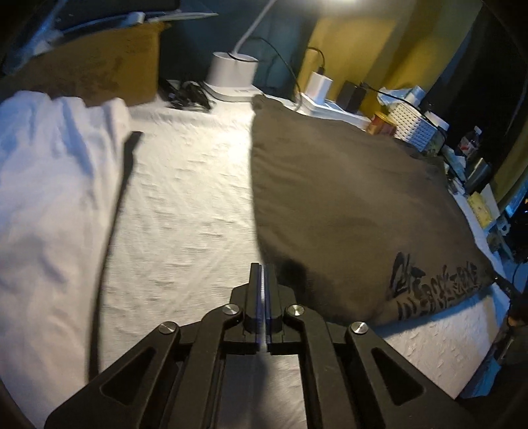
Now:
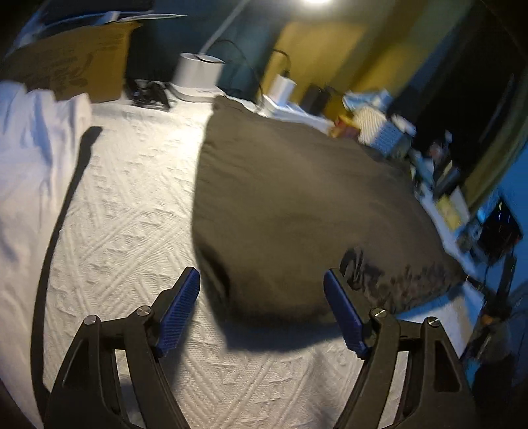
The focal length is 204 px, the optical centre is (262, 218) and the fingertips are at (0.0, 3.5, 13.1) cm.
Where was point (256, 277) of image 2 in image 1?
[324, 282]
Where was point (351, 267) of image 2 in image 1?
[400, 269]
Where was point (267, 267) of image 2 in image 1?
[332, 272]
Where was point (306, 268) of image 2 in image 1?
[364, 272]
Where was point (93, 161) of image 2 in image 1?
[139, 170]
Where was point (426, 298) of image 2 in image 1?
[460, 298]
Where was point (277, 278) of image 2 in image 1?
[341, 282]
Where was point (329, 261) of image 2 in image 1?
[382, 264]
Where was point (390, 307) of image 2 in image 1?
[431, 307]
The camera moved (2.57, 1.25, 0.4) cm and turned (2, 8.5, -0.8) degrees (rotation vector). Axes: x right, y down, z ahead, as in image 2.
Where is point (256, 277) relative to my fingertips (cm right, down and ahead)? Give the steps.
In image 1: (324, 282)
Lens distortion: too large to triangulate
Depth by eye ≈ 13.4 cm
Right of the camera = (x - centre x) × depth / focal length = (256 - 262) × 13.4 / 204 = -0.4 cm
Down from the camera = (y - centre y) × depth / focal length = (277 - 218) × 13.4 / 204 = 3.9 cm
Offset = (right, down, depth) - fingertips = (-0.4, 3.9, 13.4) - (0.0, 3.5, 13.1) = (-0.4, 0.4, 0.3) cm
If I closed now, would that point be between the fingertips? yes
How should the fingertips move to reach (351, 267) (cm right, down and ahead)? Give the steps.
In image 1: (400, 269)
Lens distortion: too large to triangulate
Depth by eye ≈ 17.6 cm
Right of the camera ≈ 8.5 cm
Down from the camera ≈ 4.6 cm
Offset = (right, down, depth) - fingertips = (8.5, 4.6, 17.6) - (0.0, 3.5, 13.1) = (8.5, 1.1, 4.5) cm
If I closed now, would that point be between the fingertips? no
